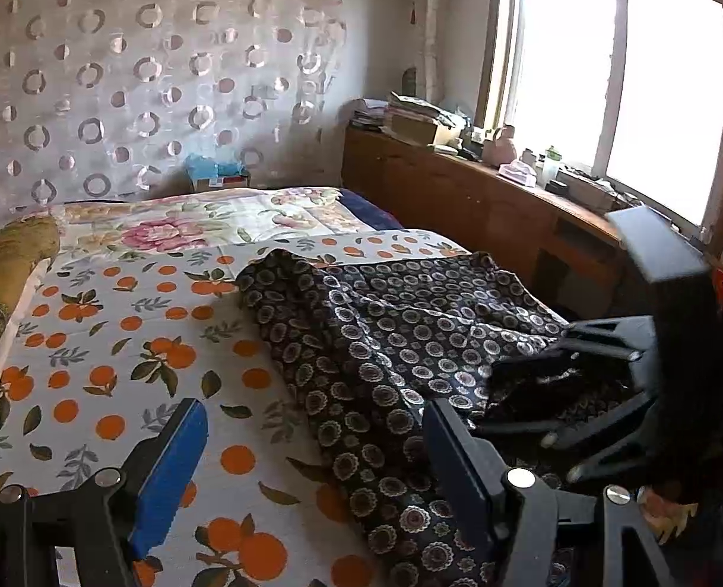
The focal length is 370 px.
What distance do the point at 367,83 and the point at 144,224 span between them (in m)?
1.734

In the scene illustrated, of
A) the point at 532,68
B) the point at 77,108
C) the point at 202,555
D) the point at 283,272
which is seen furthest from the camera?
the point at 532,68

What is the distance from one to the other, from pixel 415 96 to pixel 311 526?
91.94 inches

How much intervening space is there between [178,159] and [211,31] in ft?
2.515

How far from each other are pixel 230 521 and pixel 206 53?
6.878 feet

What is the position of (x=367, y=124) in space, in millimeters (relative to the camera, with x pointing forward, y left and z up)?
(2100, -63, 1039)

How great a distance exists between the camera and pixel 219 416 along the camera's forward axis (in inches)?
8.18

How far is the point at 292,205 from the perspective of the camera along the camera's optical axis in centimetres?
136.2

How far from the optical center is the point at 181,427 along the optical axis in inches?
3.54

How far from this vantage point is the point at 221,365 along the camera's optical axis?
24.5cm

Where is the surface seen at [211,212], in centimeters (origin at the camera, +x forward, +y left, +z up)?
(119.5, 52.0, 29.2)

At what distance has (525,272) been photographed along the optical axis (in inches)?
57.71

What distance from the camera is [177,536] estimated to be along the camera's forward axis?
13.4cm

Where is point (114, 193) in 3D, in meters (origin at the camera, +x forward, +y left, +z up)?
(1.622, 1.322, 0.574)

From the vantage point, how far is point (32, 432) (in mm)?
147

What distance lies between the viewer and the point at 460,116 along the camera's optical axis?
1860mm

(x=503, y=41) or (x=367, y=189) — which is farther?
(x=367, y=189)

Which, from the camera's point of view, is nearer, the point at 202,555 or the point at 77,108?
the point at 202,555

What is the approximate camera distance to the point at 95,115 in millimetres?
1349

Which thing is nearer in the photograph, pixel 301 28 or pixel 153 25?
pixel 153 25

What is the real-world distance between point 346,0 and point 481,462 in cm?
245.1

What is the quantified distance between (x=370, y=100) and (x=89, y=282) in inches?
85.29

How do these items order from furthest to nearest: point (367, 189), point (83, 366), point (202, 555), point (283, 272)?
point (367, 189), point (283, 272), point (83, 366), point (202, 555)
